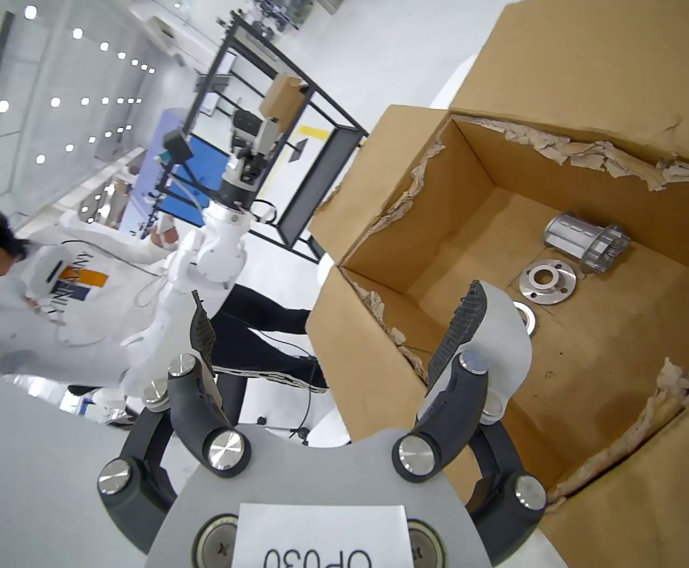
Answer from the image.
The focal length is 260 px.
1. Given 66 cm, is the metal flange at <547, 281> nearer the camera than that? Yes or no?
Yes
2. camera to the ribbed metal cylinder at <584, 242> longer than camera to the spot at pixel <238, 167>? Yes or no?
No
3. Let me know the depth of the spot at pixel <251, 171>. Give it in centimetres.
37.7 cm
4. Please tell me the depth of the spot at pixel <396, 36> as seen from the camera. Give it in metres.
2.137 m
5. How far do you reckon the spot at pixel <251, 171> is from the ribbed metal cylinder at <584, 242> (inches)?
16.5 in
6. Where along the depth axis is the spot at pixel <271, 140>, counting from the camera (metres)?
0.355 m
